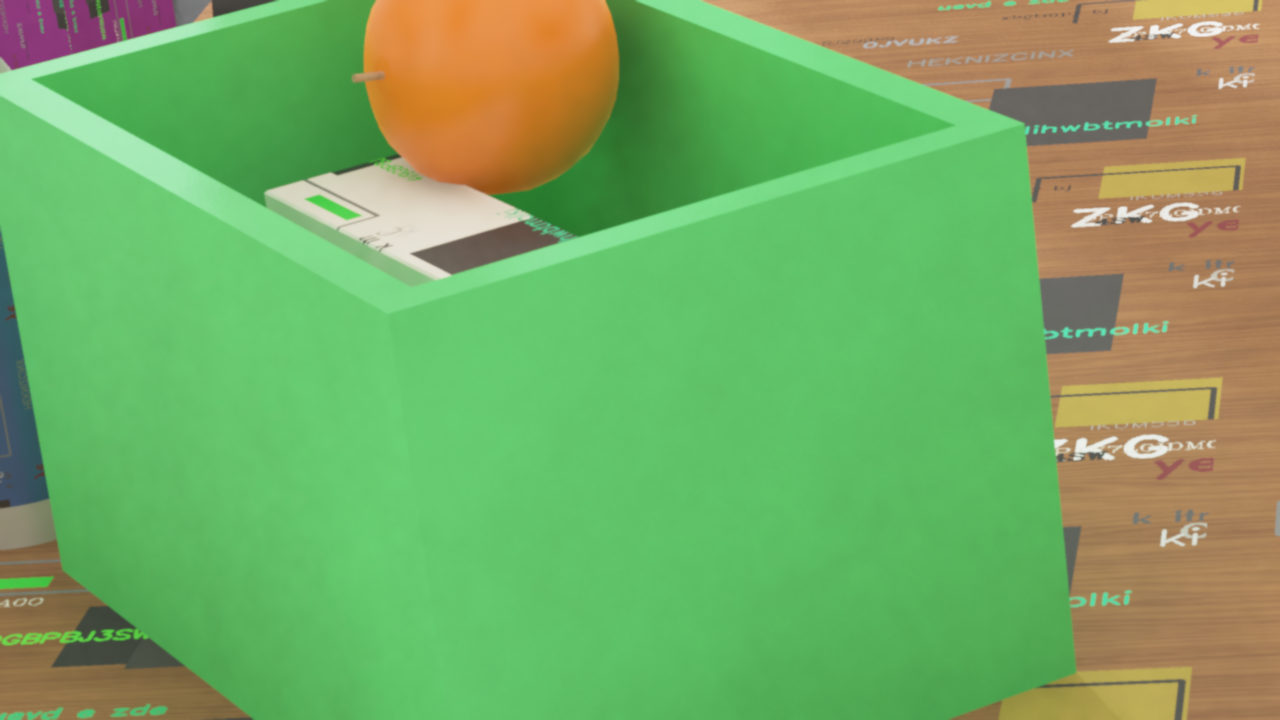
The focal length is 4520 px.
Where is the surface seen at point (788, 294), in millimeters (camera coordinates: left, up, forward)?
(-41, 18, 1239)

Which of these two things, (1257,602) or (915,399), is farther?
(1257,602)

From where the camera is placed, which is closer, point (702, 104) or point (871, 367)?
point (871, 367)

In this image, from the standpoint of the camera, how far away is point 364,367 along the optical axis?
1.204 metres

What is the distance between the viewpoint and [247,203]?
128.0 cm

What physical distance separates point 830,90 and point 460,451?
0.194 metres

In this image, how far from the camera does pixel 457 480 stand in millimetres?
1203

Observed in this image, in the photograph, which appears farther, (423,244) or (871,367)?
(423,244)

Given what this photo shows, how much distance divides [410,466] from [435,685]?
2.61 inches

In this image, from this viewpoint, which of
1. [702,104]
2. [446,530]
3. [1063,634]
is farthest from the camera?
[702,104]

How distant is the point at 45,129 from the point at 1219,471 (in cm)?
38.9

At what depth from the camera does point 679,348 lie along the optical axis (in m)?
1.226

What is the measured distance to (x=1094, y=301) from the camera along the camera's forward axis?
160.9cm

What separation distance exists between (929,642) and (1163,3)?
69.8cm

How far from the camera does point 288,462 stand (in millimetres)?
1275

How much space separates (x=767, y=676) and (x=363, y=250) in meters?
0.200

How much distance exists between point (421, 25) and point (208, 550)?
0.175 metres

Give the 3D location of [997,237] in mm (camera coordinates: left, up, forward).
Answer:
(-100, 34, 1269)

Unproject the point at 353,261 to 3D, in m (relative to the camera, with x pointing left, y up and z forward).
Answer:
(0.078, 0.027, 1.222)

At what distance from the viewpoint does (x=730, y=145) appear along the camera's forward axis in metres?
1.395

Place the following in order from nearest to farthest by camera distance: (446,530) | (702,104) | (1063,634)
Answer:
(446,530) → (1063,634) → (702,104)

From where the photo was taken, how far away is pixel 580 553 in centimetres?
122.8

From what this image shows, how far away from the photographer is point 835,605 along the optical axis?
127.4 centimetres
